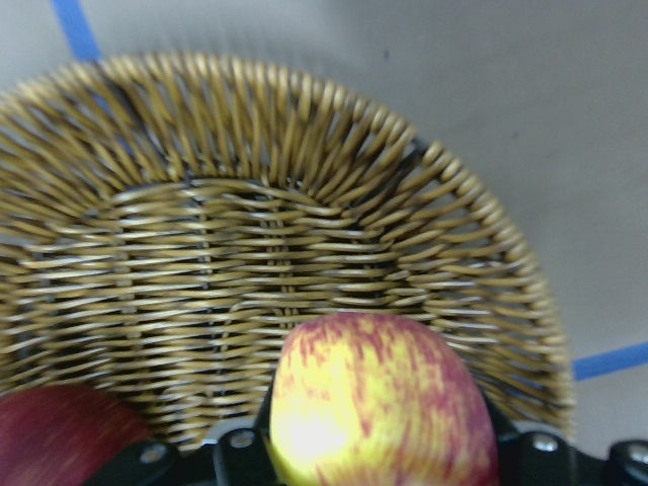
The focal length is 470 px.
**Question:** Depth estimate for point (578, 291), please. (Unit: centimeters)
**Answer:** About 19.7 centimeters.

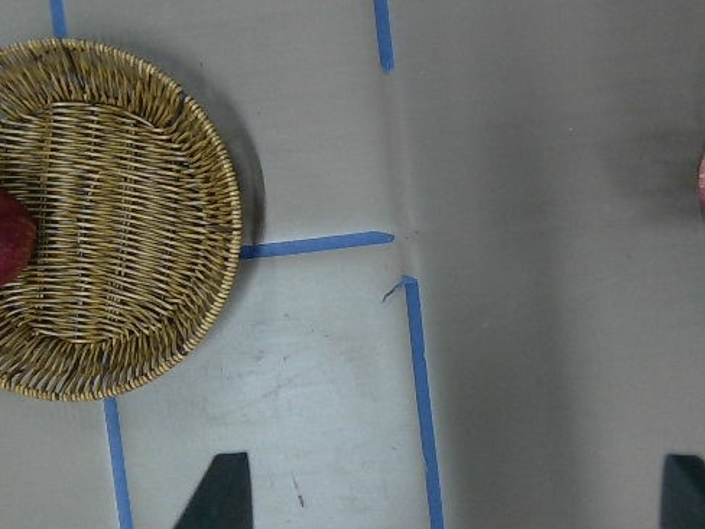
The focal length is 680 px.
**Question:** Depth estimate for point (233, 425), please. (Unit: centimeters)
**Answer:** About 51.9 centimeters.

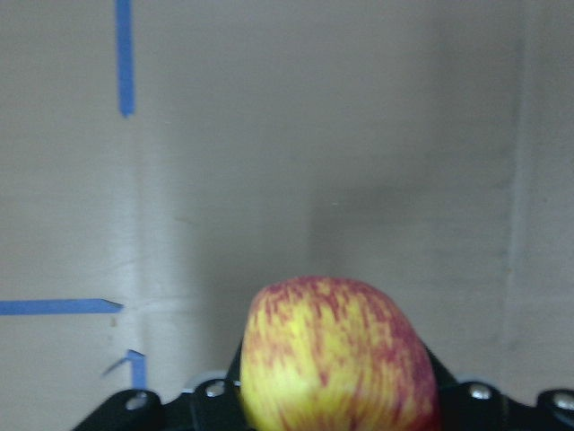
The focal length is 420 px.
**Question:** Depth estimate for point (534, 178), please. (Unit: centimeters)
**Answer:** About 26.1 centimeters.

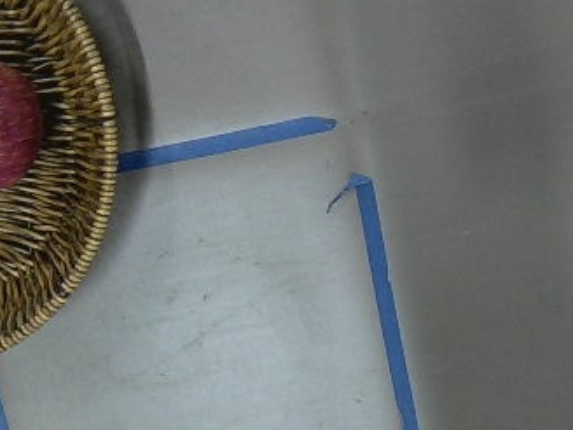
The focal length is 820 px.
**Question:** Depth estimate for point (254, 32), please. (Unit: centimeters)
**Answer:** About 44.0 centimeters.

